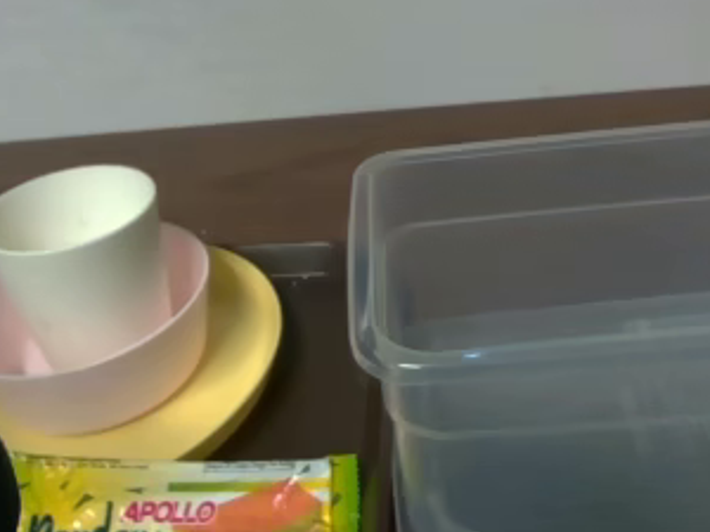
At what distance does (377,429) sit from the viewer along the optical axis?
12.70 inches

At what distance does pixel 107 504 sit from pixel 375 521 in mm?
95

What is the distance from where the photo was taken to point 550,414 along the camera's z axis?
0.730ft

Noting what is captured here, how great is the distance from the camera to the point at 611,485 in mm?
243

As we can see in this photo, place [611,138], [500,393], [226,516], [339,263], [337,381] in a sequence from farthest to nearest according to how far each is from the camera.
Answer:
1. [339,263]
2. [337,381]
3. [611,138]
4. [226,516]
5. [500,393]

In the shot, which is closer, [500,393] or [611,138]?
[500,393]

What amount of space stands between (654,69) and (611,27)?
0.05 m

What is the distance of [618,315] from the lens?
35.7 cm

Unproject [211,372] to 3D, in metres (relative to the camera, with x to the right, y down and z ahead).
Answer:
(-0.065, 0.049, 0.359)

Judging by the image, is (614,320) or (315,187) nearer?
(614,320)

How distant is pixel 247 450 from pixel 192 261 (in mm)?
94

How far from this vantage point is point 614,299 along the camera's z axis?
36.0 cm

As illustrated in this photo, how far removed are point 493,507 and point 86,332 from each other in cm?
17.8

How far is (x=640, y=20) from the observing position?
22.04 inches

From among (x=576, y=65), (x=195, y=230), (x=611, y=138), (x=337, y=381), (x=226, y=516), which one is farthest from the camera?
(x=576, y=65)

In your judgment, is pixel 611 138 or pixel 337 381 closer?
pixel 611 138

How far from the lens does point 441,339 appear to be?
353 mm

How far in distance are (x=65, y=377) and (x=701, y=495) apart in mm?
237

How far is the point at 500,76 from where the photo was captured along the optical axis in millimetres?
591

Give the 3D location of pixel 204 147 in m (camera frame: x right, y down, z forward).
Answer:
(-0.114, -0.091, 0.587)

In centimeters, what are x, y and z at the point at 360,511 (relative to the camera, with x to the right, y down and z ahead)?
(0.3, 8.9, 28.6)

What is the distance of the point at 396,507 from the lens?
0.911 feet

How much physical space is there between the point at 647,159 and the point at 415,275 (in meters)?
0.11
